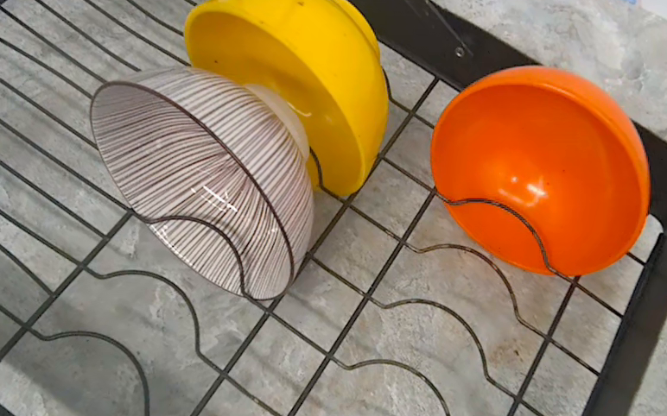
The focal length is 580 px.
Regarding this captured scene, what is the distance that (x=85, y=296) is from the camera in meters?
0.323

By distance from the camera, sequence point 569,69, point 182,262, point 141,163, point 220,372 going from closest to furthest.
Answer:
point 220,372, point 141,163, point 182,262, point 569,69

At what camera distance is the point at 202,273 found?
317mm

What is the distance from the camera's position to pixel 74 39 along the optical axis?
39.7cm

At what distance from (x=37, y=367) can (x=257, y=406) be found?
4.38 inches

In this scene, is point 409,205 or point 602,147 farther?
point 409,205

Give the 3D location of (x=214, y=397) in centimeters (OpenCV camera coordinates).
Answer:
(-5.9, 9.2, 29.8)

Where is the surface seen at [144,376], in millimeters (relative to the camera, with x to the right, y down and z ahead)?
(-94, 82, 303)

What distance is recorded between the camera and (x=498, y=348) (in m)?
0.307

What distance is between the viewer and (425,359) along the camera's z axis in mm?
305

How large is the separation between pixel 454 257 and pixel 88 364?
0.656 ft

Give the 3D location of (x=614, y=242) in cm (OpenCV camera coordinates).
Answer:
(13.8, 1.7, 27.0)

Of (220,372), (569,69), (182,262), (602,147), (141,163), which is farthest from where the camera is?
(569,69)

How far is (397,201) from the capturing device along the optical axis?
0.339m

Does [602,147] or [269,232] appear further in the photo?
[269,232]

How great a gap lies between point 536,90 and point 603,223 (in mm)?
73

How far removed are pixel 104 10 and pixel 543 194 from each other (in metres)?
0.301

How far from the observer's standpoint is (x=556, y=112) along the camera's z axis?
0.855 ft

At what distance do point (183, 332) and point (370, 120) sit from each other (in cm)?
14.4

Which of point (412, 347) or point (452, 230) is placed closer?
point (412, 347)

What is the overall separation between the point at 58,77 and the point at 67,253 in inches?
4.32

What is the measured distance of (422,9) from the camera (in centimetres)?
32.6

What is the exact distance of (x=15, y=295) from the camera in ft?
1.056
